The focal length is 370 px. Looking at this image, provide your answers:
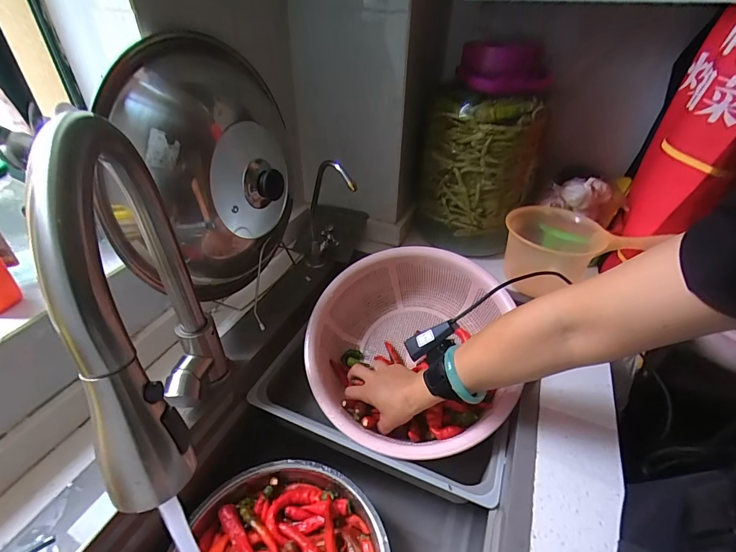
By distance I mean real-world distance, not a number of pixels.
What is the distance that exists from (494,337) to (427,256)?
9.98 inches

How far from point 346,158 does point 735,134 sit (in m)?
0.732

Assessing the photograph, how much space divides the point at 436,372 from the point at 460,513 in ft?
0.857

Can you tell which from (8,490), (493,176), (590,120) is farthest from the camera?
(590,120)

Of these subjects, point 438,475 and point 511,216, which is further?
point 511,216

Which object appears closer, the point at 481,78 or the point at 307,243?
the point at 481,78

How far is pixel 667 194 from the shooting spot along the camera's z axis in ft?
1.834

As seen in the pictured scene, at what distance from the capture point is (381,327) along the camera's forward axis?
667mm

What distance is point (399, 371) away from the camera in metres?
0.542

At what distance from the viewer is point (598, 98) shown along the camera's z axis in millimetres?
733

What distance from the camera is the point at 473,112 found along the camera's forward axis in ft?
1.958

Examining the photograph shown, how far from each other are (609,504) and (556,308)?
227 millimetres

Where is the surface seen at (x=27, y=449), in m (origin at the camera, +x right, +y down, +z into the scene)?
(-0.361, 0.184, 0.392)

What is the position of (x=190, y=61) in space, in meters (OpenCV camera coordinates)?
(-0.215, -0.262, 0.449)

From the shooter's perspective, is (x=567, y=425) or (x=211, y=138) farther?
(x=211, y=138)

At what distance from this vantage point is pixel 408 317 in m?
0.668

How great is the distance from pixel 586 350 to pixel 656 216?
0.392 meters

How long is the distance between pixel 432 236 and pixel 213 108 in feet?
1.519

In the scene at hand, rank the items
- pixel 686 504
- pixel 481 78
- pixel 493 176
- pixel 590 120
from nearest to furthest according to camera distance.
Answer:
pixel 686 504
pixel 481 78
pixel 493 176
pixel 590 120

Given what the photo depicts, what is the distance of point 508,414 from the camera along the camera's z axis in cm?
46.6

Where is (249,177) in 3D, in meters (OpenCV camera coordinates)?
(-0.159, -0.132, 0.495)

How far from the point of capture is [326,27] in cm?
58.6

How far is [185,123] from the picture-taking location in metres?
0.478
